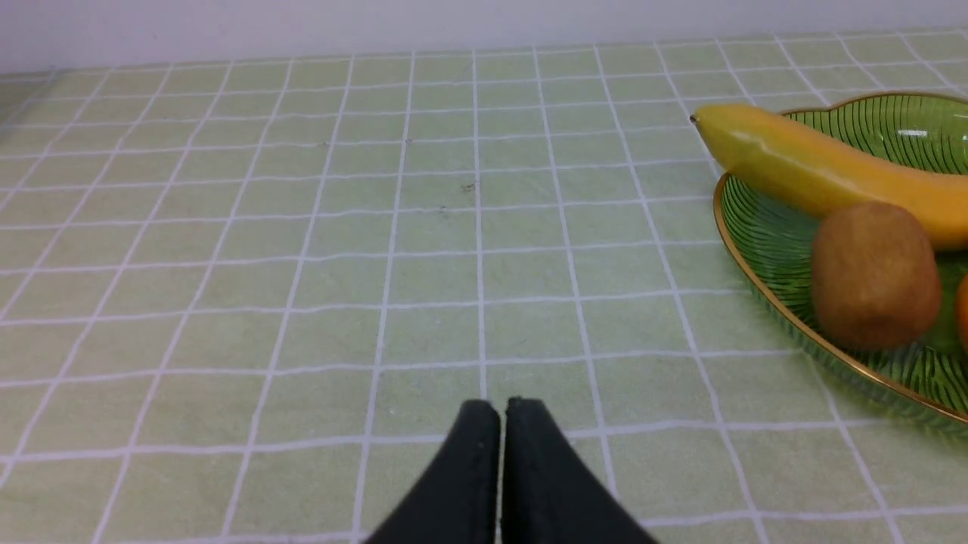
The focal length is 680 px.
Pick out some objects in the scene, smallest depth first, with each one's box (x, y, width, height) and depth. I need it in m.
- brown round fruit: [811, 202, 131, 149]; 0.278 m
- green bowl: [714, 93, 254, 344]; 0.290 m
- yellow banana: [690, 104, 278, 147]; 0.322 m

